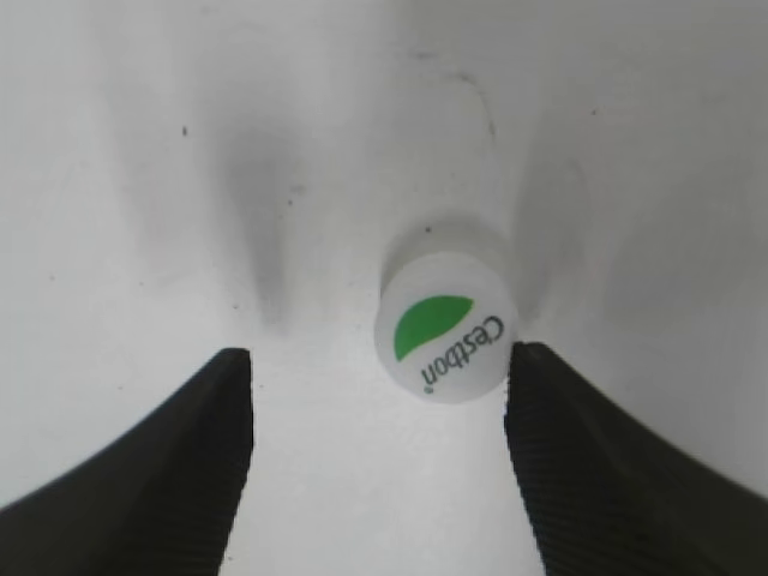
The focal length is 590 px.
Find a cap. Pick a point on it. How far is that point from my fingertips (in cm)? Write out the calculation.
Where the fingertips would meet: pixel (381, 389), depth ≈ 12.1 cm
Cap: pixel (447, 325), depth ≈ 11.7 cm
Ahead = object depth - fingertip depth = 11.7 - 12.1 = -0.4 cm
Right of the fingertips ≈ 1.3 cm
Down from the fingertips ≈ -1.4 cm
Straight-line distance = sqrt(ahead^2 + right^2 + down^2) = sqrt((-0.4)^2 + 1.3^2 + (-1.4)^2) = 2.0 cm
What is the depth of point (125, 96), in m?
0.12
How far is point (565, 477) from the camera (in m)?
0.09
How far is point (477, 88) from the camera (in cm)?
11.3
